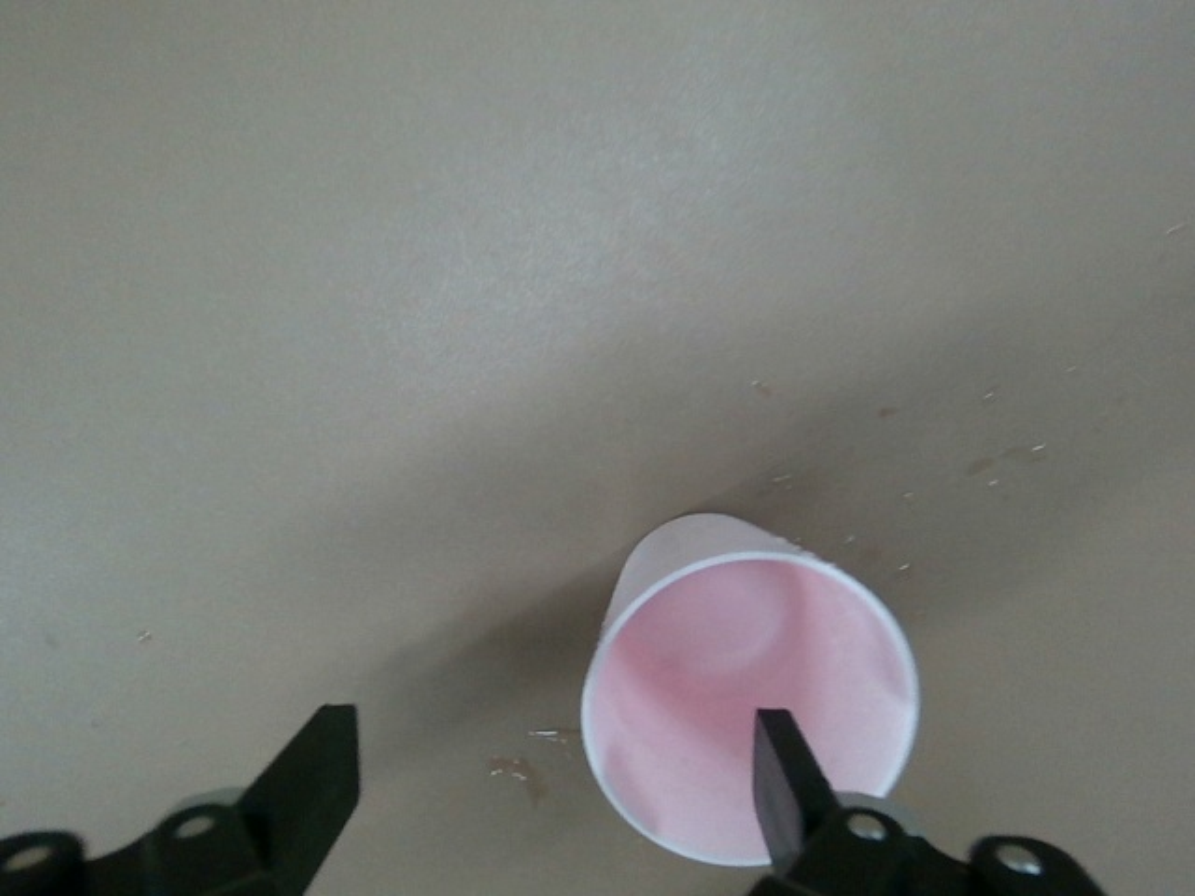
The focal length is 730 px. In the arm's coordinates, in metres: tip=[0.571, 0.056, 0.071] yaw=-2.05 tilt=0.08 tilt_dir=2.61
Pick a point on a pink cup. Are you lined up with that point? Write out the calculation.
Pink cup: at (729, 624)
Spot straight below the gripper: (573, 601)
Gap right in the picture ≈ 0.052 m
Gap up in the picture ≈ -0.006 m
Picture right, in the arm's axes = (cos(yaw), sin(yaw)) = (cos(-2.05), sin(-2.05)) = (-0.461, -0.887)
Picture up, in the arm's axes = (-sin(yaw), cos(yaw)) = (0.887, -0.461)
Move = gap right · picture right + gap up · picture up = 0.052 · (-0.461, -0.887) + (-0.006) · (0.887, -0.461) = (-0.029, -0.043) m
New position = tip + move = (0.571, 0.056) + (-0.029, -0.043) = (0.542, 0.013) m
Distance to move = √((-0.029)² + (-0.043)²) = 0.052 m
Lined up (within 0.02 m)? 0.052 ≥ 0.02, so no
